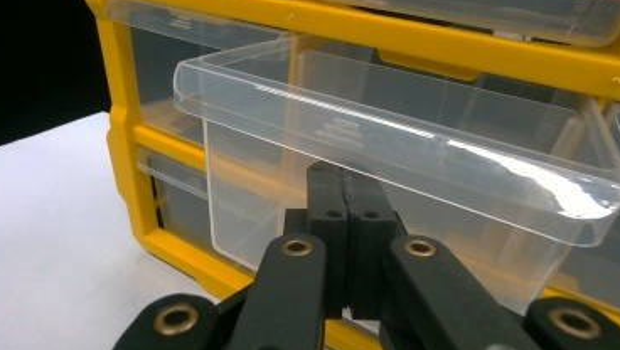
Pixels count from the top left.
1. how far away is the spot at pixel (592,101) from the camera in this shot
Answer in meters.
~0.13 m.
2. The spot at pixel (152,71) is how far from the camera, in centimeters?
~23 cm.
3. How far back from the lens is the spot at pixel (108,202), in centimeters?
~36 cm.
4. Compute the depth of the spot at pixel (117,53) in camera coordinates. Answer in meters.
~0.23 m.
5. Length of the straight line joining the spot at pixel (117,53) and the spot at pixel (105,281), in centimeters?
~17 cm.
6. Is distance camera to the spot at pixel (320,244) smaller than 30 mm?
No.
